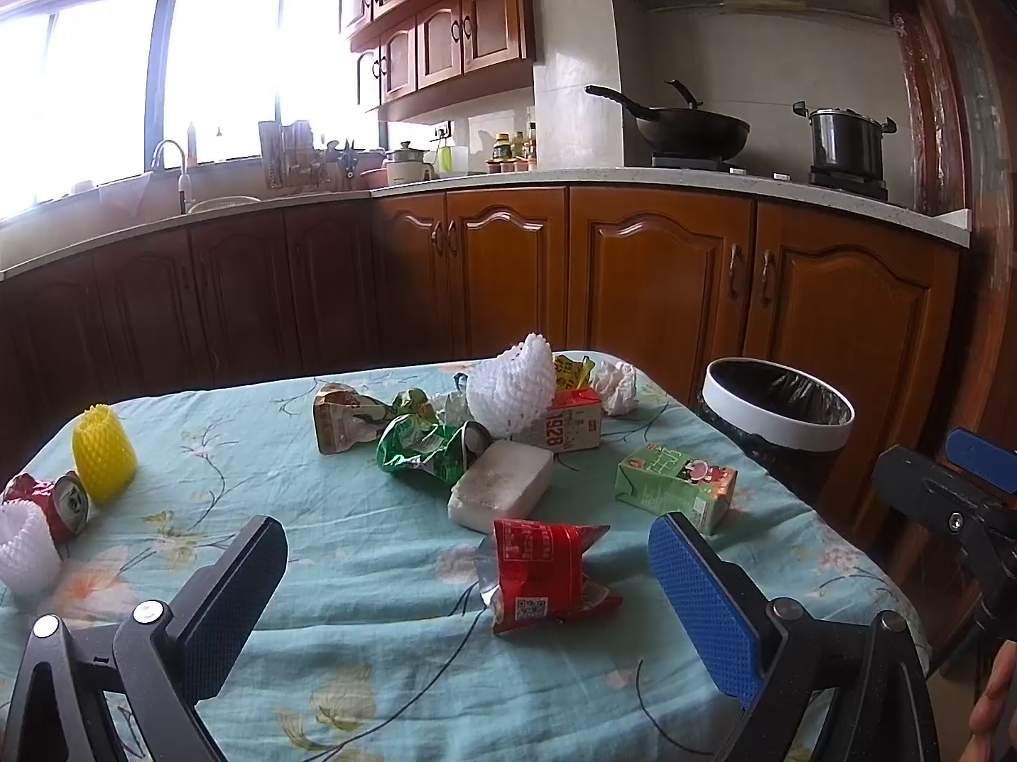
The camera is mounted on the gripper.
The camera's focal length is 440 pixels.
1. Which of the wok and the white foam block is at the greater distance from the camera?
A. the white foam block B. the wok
B
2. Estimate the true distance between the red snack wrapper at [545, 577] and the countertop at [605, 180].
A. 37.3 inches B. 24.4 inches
A
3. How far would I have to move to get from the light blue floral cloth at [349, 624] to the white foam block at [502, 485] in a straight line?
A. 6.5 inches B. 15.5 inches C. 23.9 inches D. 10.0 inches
A
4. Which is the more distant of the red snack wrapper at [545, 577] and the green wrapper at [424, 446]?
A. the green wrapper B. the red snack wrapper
A
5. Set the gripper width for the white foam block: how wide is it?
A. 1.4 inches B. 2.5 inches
B
